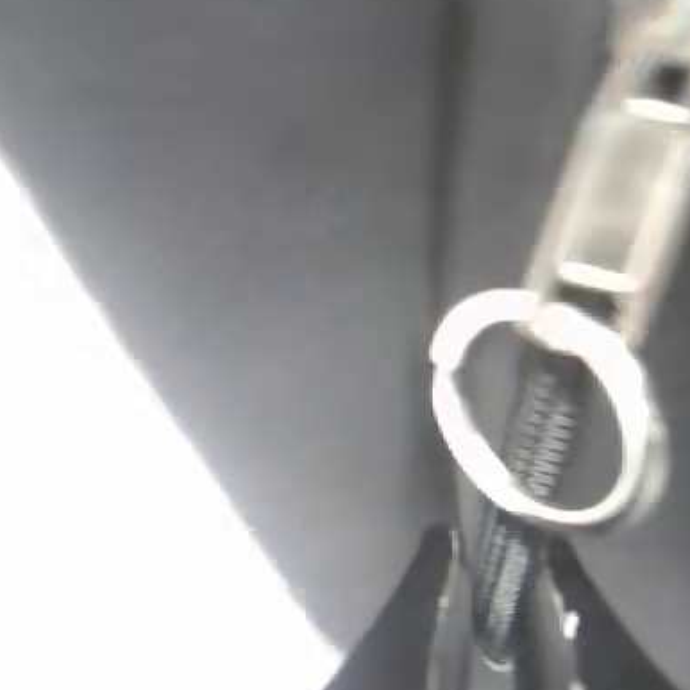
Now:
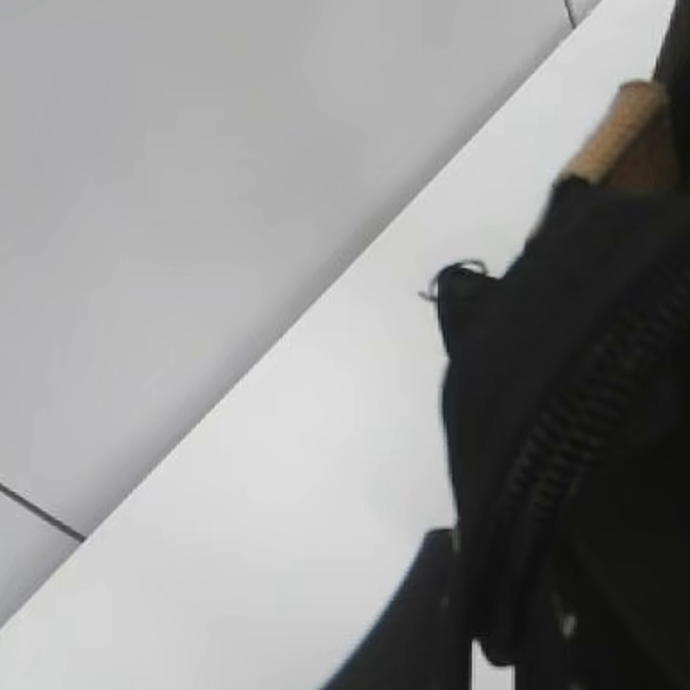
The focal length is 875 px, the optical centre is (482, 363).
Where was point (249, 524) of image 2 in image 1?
out of view
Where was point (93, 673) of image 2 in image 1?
out of view
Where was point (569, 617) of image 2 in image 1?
on the gripper
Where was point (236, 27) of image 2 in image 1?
out of view
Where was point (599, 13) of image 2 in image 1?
out of view
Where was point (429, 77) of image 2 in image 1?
out of view
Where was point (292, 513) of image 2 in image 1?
out of view
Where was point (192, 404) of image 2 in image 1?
out of view
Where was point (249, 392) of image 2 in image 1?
out of view
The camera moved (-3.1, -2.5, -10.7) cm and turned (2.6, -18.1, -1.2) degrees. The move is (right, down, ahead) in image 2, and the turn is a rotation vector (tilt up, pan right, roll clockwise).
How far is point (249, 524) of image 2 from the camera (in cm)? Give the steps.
In image 1: out of view, so can't triangulate
Estimated depth ~ 38.7 cm
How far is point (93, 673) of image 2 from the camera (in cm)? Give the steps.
In image 1: out of view, so can't triangulate
Estimated depth ~ 36.1 cm
